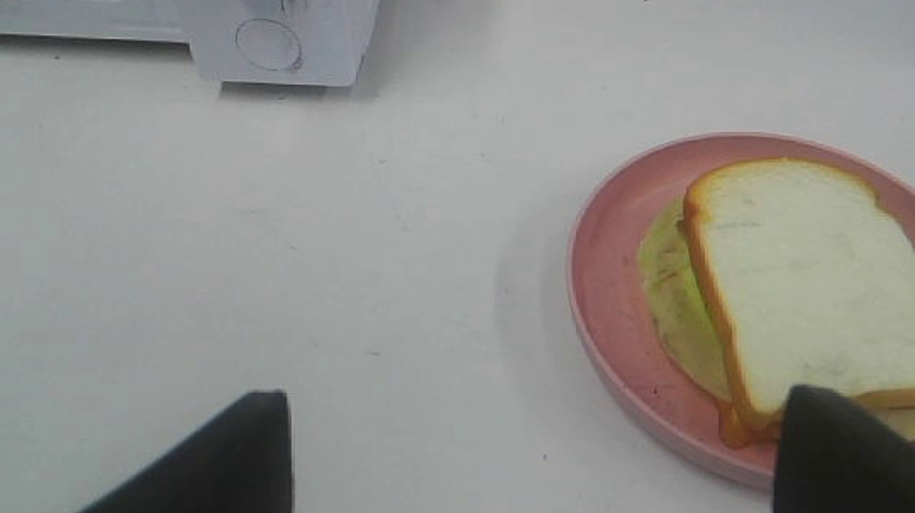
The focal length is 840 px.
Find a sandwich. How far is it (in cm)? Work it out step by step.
Position in the image: (815, 288)
Endpoints: (693, 380), (910, 244)
Size in the image = sqrt((910 - 693)**2 + (380 - 244)**2) = 256 px
Real size ~ 12.2 cm
Depth = focal length * real size / size in the image = 840 * 12.2 / 256 = 40.0 cm
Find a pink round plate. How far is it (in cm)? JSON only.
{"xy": [607, 300], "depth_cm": 42.5}
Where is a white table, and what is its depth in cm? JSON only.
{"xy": [419, 281], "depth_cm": 43.8}
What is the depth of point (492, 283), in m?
0.439
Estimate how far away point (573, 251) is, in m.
0.418
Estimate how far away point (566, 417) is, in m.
0.391
